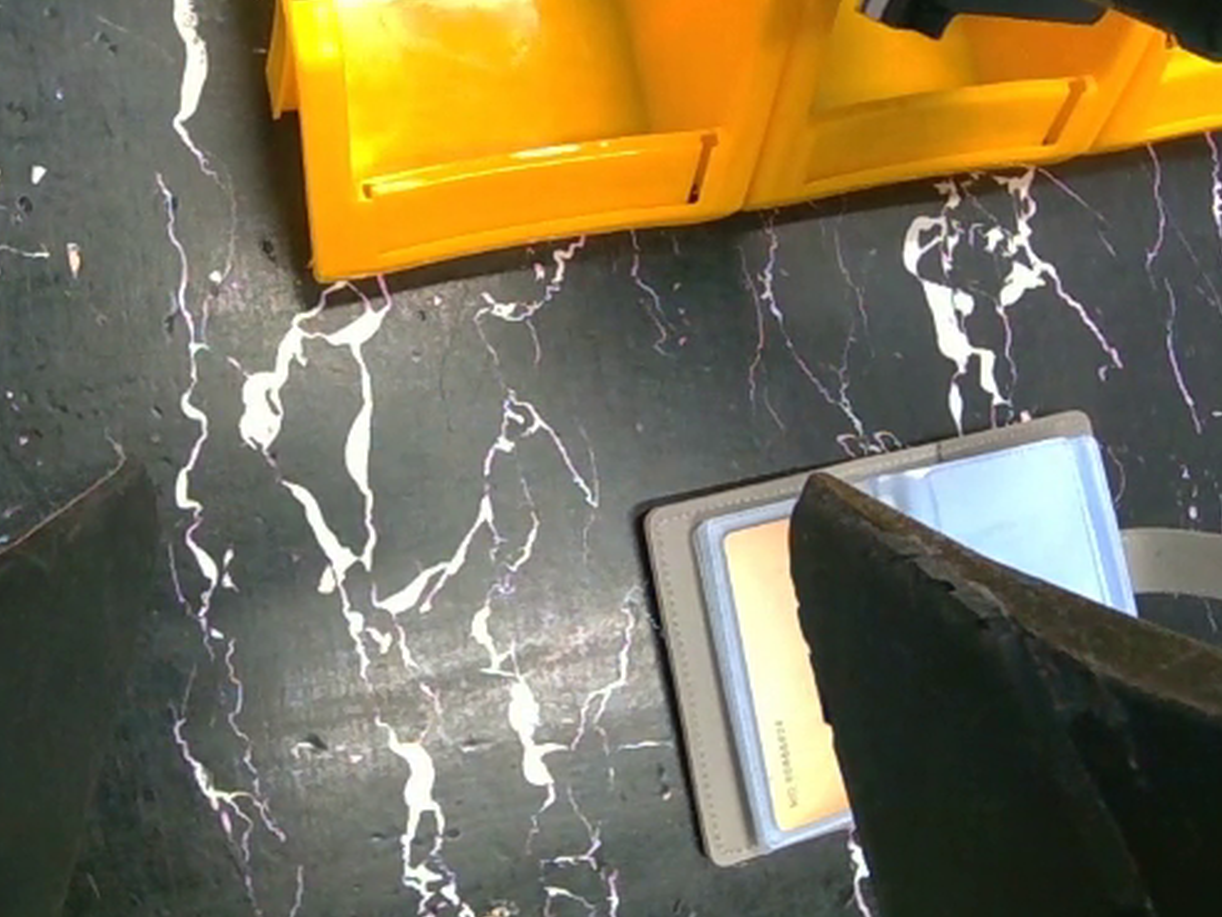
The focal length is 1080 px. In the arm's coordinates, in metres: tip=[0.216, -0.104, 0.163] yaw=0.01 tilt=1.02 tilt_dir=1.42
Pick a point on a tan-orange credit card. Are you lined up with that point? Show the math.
Tan-orange credit card: pixel (798, 754)
Where the gripper would land if lowered straight down: (333, 489)
Gap right in the picture ~ 0.131 m
Gap up in the picture ~ -0.075 m
Picture right, in the arm's axes = (cos(yaw), sin(yaw)) = (cos(0.01), sin(0.01)) = (1.000, 0.010)
Picture up, in the arm's axes = (-sin(yaw), cos(yaw)) = (-0.010, 1.000)
Move = gap right * picture right + gap up * picture up = 0.131 * (1.000, 0.010) + (-0.075) * (-0.010, 1.000) = (0.132, -0.074) m
New position = tip + move = (0.216, -0.104) + (0.132, -0.074) = (0.348, -0.178) m
Length of the move = sqrt(0.132**2 + (-0.074)**2) = 0.151 m
Lined up (within 0.02 m)? 0.151 >= 0.02, so no
